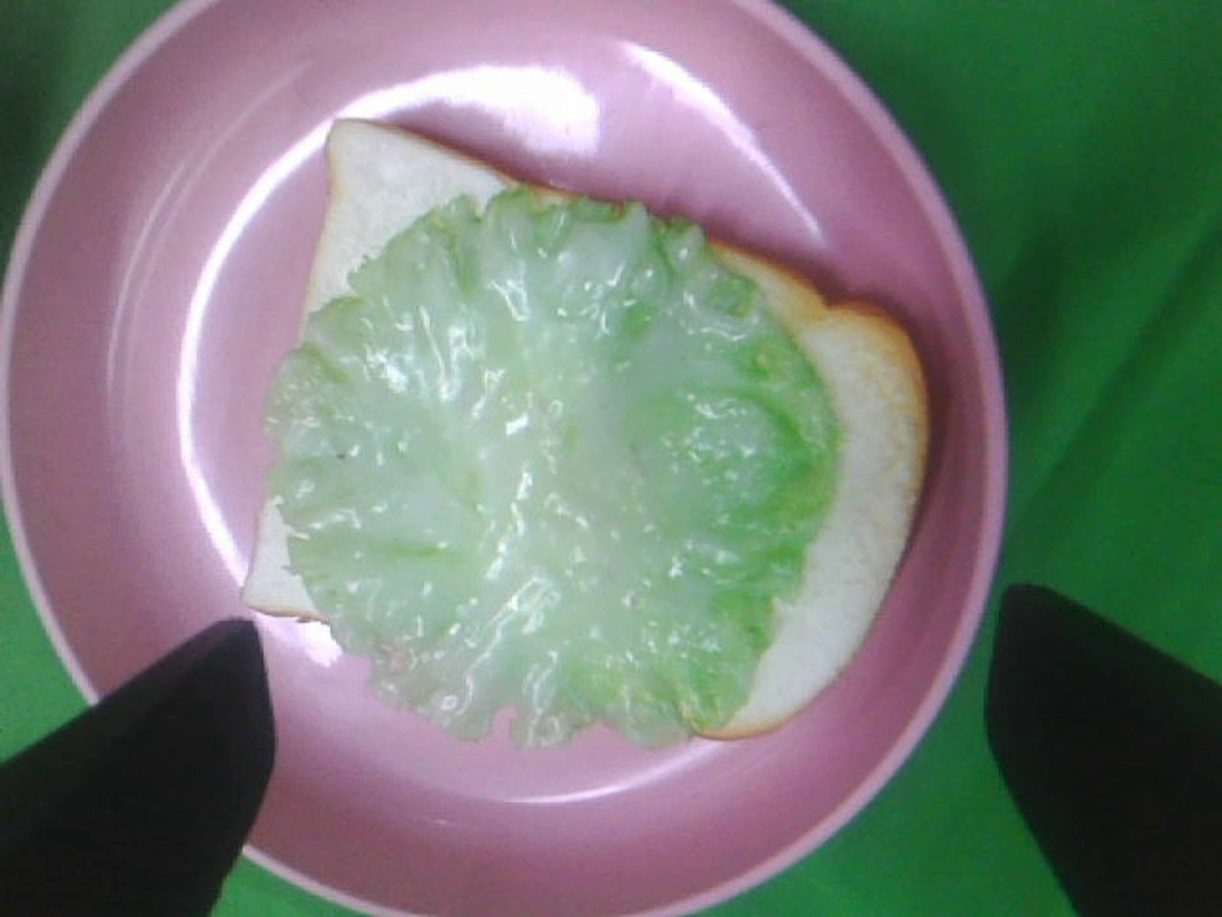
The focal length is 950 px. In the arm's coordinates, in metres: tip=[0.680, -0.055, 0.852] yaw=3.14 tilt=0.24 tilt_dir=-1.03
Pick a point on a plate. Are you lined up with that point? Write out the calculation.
Plate: pixel (155, 285)
Spot straight below the gripper: (648, 525)
Offset right in the image: about -0.112 m
Offset up in the image: about 0.045 m
Image right, in the arm's axes = (cos(yaw), sin(yaw)) = (cos(3.14), sin(3.14)) = (-1.000, 0.002)
Image up, in the arm's axes = (-sin(yaw), cos(yaw)) = (-0.002, -1.000)
Move = offset right * image right + offset up * image up = -0.112 * (-1.000, 0.002) + 0.045 * (-0.002, -1.000) = (0.112, -0.045) m
New position = tip + move = (0.680, -0.055) + (0.112, -0.045) = (0.792, -0.100) m
Distance to move = sqrt(0.112^2 + (-0.045)^2) = 0.121 m
Lined up (within 0.02 m)? 0.121 >= 0.02, so no
